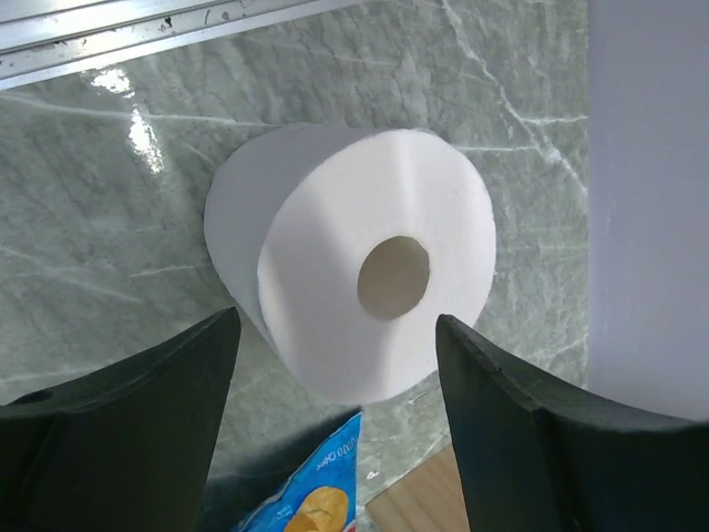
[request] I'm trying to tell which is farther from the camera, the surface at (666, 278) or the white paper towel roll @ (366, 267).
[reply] the surface at (666, 278)
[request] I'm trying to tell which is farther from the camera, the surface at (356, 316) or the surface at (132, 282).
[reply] the surface at (132, 282)
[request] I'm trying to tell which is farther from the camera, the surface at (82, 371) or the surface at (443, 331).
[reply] the surface at (82, 371)
